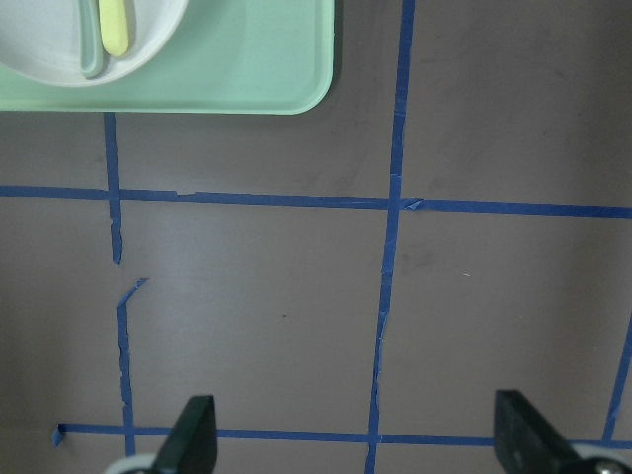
I need to line up with the plate at pixel (x=38, y=29). How far sideways?
Options: 9.4 inches to the right | 9.4 inches to the left

9.4 inches to the left

How deep is the plate at pixel (x=38, y=29) relative to the fingertips, in the gripper's pointing direction?
Options: 25.1 inches | 5.2 inches | 8.8 inches | 14.9 inches

8.8 inches

How far above or below the gripper's pointing line does the plate at pixel (x=38, y=29) sit in the in-hand camera?
Options: 8.0 inches up | 8.0 inches down

8.0 inches up

